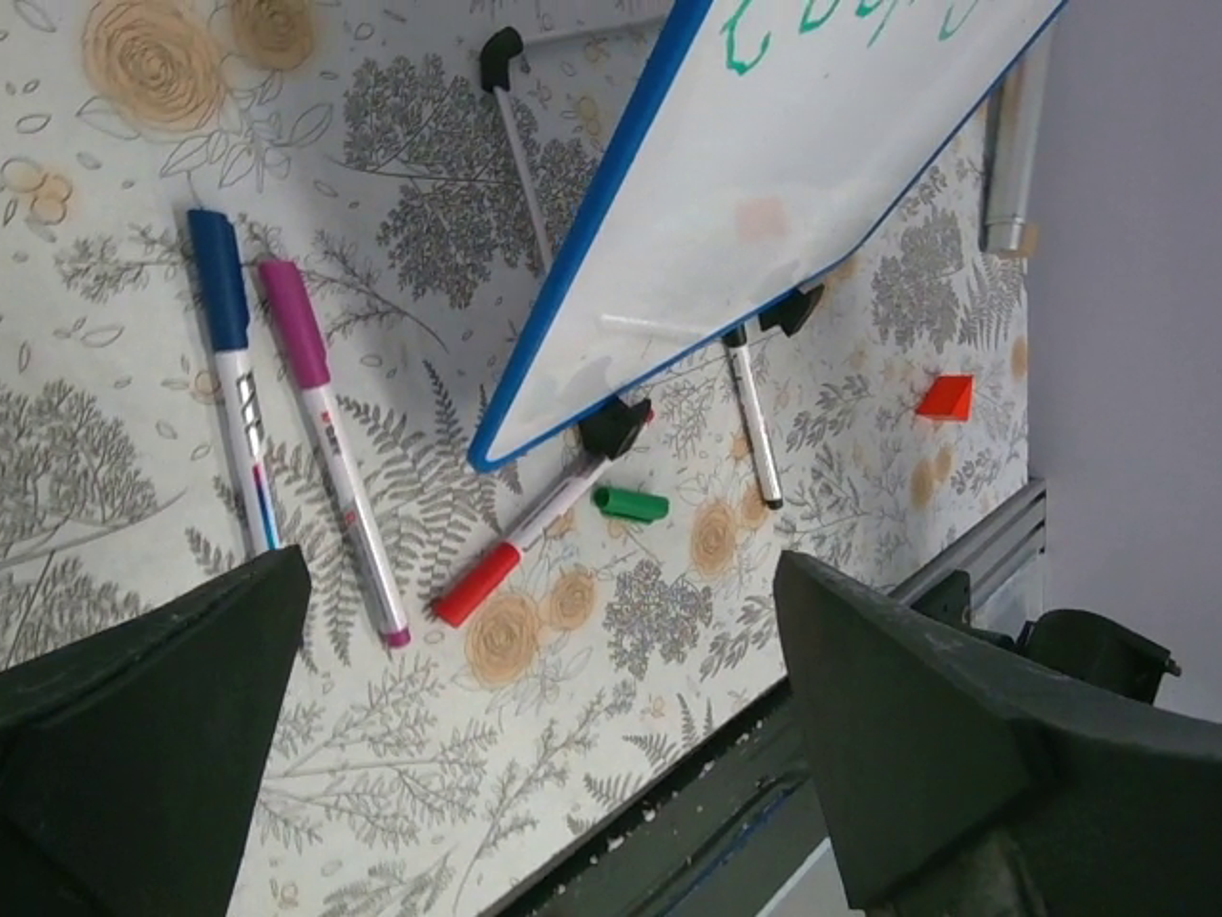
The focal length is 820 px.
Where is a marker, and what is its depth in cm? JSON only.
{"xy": [283, 277], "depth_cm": 25.8}
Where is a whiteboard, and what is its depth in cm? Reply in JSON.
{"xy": [804, 96], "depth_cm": 24.0}
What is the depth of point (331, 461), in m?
0.276
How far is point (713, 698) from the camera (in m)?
0.453
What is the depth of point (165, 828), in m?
0.095
